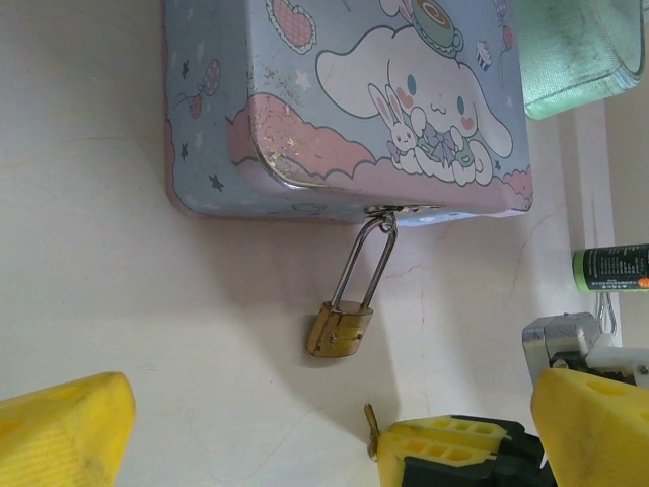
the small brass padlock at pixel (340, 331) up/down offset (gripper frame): 4.8 cm down
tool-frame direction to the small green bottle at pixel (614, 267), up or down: down
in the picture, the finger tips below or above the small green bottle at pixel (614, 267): below
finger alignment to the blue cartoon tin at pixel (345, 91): 0.4 cm to the right, then 6.0 cm up
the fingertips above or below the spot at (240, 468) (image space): above
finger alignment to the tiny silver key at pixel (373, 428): 2.5 cm to the right, then 11.7 cm down
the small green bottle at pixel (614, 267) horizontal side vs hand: right
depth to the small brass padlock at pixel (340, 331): 19.0 cm
